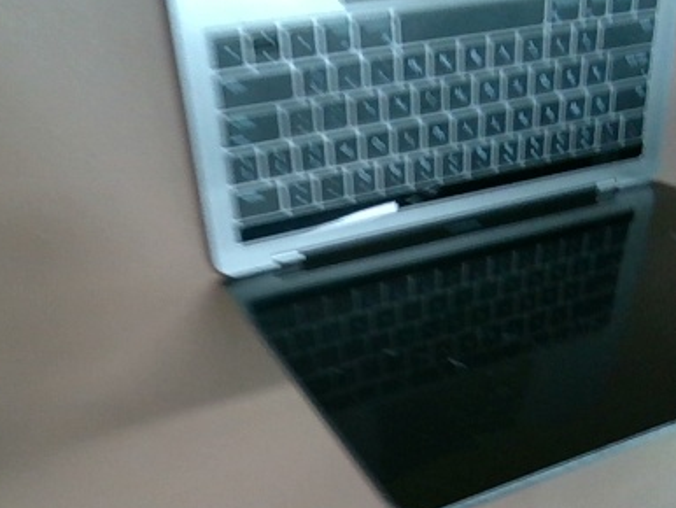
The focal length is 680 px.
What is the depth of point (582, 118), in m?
0.407
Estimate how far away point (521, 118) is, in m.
0.393
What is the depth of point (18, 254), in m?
0.333
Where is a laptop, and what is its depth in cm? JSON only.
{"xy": [424, 107], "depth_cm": 37.0}
